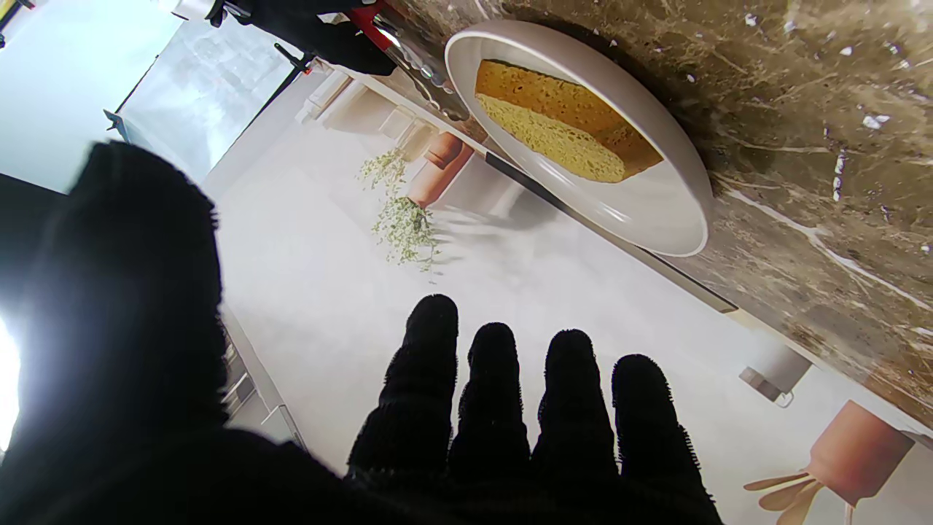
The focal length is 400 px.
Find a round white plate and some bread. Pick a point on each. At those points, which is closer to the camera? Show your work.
Round white plate: pixel (652, 208), depth ≈ 32.4 cm
Bread: pixel (552, 114), depth ≈ 27.4 cm
Compare the depths: 27.4 < 32.4
Answer: bread
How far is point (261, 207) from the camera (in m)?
1.016
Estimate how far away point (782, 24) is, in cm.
14.8
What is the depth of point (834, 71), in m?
0.149
